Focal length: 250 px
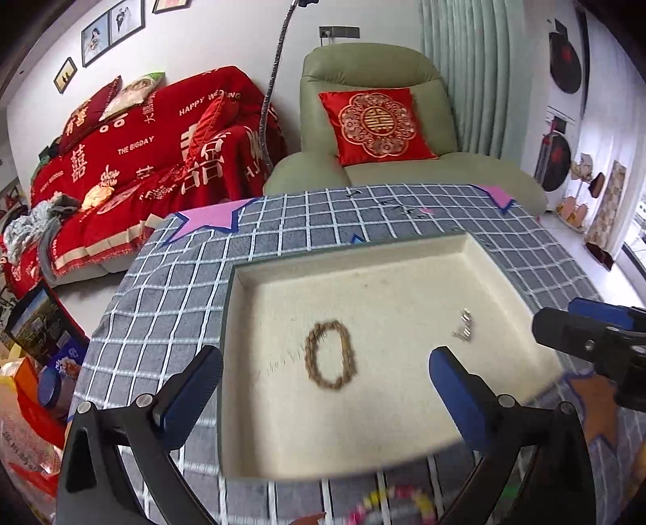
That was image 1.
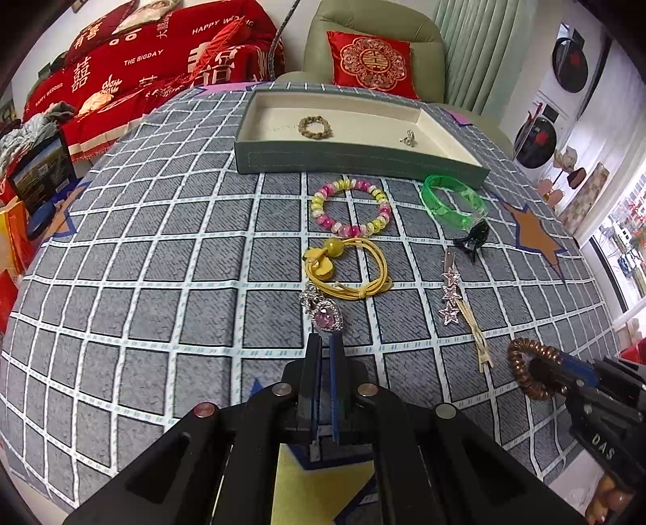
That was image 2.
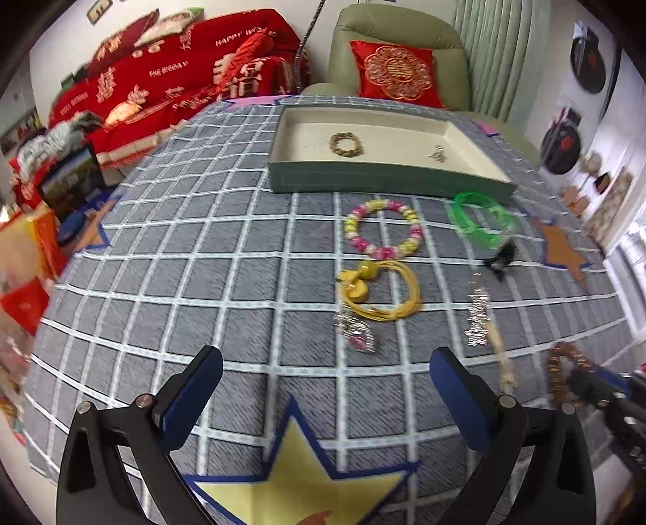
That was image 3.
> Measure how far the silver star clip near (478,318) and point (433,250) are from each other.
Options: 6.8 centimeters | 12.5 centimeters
6.8 centimeters
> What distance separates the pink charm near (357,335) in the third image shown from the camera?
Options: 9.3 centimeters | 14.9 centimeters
14.9 centimeters
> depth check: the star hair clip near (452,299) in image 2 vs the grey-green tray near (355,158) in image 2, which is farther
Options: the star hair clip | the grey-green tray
the grey-green tray
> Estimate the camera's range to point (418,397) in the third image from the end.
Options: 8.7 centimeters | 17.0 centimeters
17.0 centimeters
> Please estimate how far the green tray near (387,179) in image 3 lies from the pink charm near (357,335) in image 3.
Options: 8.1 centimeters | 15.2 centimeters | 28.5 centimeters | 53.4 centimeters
15.2 centimeters
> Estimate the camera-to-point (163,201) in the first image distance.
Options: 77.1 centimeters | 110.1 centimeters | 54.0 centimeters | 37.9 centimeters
77.1 centimeters
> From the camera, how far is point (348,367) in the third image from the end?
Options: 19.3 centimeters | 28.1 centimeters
19.3 centimeters
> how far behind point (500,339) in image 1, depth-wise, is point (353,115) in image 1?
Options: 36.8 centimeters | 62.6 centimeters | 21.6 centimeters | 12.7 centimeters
62.6 centimeters
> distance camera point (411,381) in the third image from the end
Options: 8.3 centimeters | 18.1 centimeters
18.1 centimeters
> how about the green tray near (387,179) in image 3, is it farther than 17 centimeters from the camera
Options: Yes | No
Yes
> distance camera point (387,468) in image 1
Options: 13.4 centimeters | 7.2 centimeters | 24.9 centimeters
13.4 centimeters
